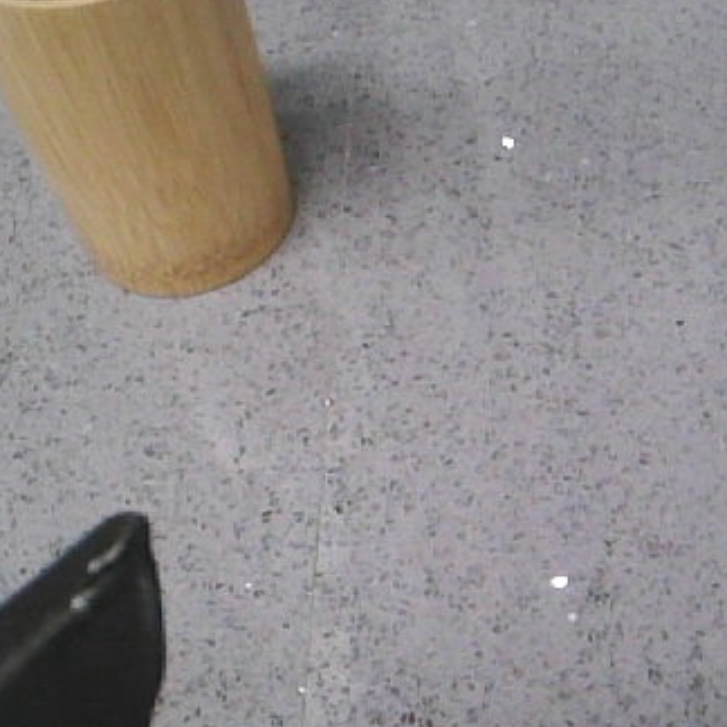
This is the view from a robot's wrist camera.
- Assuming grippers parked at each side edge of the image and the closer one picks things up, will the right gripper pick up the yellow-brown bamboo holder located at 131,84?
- no
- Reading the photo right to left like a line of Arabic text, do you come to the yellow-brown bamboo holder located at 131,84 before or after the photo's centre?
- after
